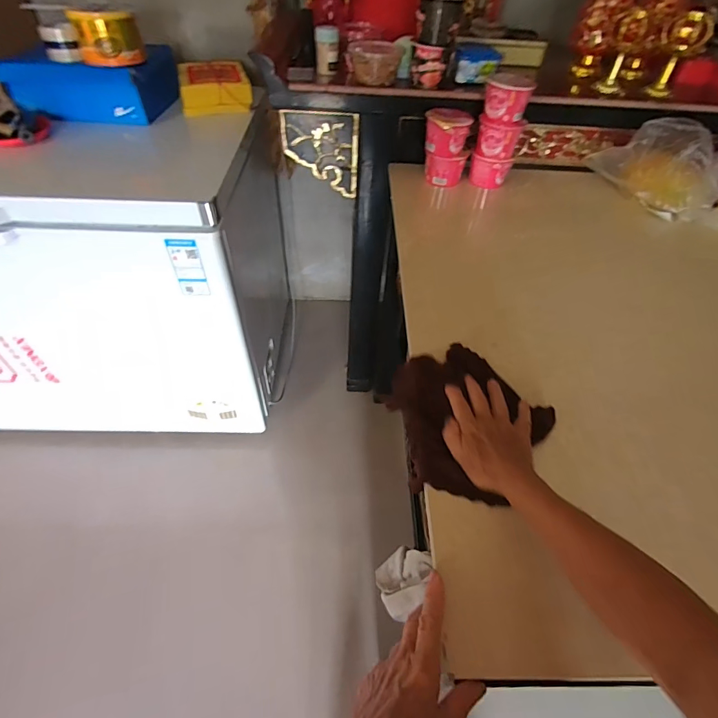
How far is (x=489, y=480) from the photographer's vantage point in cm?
41.6

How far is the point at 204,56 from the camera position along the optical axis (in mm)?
1308

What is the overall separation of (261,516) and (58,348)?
835mm

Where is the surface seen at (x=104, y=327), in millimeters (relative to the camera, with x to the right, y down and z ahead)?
(-746, -94, 1191)

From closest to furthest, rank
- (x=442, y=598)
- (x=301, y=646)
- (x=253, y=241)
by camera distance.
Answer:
(x=442, y=598)
(x=301, y=646)
(x=253, y=241)

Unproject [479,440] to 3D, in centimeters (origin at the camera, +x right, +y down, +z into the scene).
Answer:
(13.2, 8.9, 44.5)

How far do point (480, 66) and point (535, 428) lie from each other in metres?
0.781

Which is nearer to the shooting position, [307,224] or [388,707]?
[388,707]

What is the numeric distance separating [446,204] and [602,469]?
2.267 feet

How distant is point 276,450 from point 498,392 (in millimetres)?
1150

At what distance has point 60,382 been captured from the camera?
1207 mm

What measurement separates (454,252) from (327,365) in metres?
0.809

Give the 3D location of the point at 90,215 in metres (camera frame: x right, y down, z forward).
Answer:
(-0.551, -0.293, 0.831)

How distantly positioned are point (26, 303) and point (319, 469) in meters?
1.055

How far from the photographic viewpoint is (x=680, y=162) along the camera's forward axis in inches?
30.73

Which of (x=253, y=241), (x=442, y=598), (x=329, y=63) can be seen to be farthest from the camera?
(x=253, y=241)

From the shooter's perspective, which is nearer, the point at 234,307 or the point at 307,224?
the point at 234,307

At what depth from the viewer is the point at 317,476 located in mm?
1497

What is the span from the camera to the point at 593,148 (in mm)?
961

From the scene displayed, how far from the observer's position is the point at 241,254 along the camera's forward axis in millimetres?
1588

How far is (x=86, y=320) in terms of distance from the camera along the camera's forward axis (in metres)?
1.167

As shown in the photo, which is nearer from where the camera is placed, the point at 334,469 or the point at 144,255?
the point at 144,255

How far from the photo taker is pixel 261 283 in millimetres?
1694
